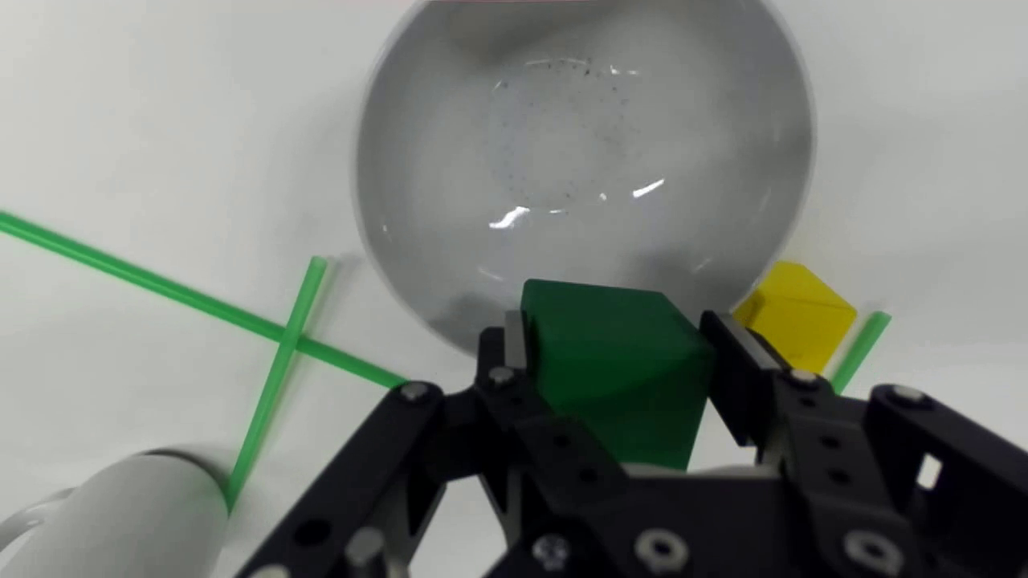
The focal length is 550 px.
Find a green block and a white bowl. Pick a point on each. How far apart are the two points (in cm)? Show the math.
Green block: pixel (622, 356), depth ≈ 14.9 cm
White bowl: pixel (587, 143), depth ≈ 25.6 cm
Gap in the image plane ≈ 8.6 cm
Depth gap = 25.6 − 14.9 = 10.7 cm
Distance = √(gap in the image plane² + depth gap²) = √(8.6² + 10.7²) = 13.7 cm
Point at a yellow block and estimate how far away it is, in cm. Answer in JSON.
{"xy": [793, 310], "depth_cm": 25.3}
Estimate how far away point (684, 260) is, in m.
0.252
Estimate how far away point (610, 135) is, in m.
0.254
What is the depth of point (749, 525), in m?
0.083
